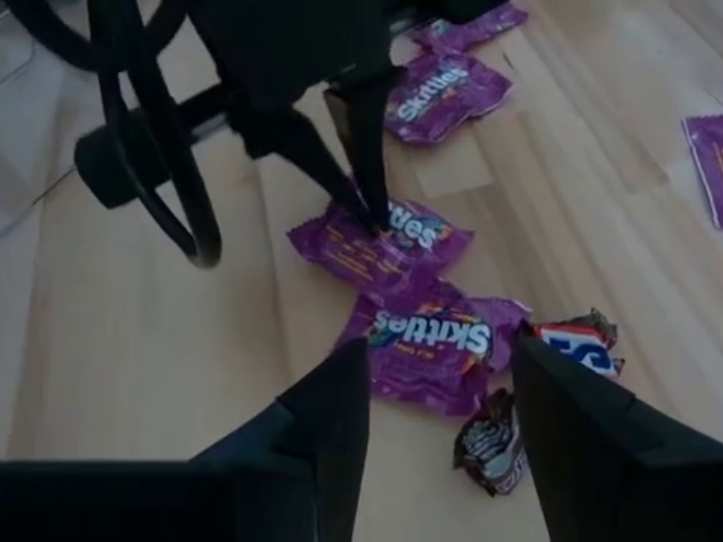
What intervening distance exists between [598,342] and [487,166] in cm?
12.8

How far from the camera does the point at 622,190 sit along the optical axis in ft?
0.896

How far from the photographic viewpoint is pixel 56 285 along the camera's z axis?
28.4 cm

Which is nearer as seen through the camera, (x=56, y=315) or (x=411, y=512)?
(x=411, y=512)

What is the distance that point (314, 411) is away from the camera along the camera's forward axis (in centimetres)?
7.2

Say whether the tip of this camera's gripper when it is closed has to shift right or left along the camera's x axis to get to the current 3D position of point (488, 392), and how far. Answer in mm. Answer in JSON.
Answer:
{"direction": "right", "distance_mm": 40}

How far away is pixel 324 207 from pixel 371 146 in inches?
3.09

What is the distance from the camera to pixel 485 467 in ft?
0.622

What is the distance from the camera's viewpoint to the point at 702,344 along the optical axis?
22.3 centimetres

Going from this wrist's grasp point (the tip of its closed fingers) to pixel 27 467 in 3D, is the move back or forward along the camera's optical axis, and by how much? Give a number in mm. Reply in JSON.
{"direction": "back", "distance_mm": 71}

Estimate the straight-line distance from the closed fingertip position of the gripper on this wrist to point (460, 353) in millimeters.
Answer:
113

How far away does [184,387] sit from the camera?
0.797 feet

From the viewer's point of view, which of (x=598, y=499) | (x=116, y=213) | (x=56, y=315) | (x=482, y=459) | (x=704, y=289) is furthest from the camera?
(x=116, y=213)

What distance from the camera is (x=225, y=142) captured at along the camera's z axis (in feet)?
1.078

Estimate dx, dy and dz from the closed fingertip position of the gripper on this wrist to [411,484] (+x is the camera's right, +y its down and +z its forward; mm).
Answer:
(6, 72, 100)

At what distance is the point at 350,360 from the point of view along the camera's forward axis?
92mm

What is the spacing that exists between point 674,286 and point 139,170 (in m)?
0.250

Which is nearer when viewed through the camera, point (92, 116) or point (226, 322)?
point (226, 322)

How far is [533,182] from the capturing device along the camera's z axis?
28.3cm

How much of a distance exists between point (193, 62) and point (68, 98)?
0.095 m

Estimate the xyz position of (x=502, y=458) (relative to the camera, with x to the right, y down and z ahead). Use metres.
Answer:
(0.055, 0.073, 0.189)

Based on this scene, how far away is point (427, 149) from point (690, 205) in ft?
0.503

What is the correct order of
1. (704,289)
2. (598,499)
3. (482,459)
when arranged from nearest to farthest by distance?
(598,499)
(482,459)
(704,289)

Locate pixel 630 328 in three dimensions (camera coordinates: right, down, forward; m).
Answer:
(0.130, 0.028, 0.231)

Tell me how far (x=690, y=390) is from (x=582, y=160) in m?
0.143

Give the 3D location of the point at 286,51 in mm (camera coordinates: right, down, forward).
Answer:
(-25, -74, 167)

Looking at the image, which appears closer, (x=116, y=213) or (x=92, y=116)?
(x=116, y=213)
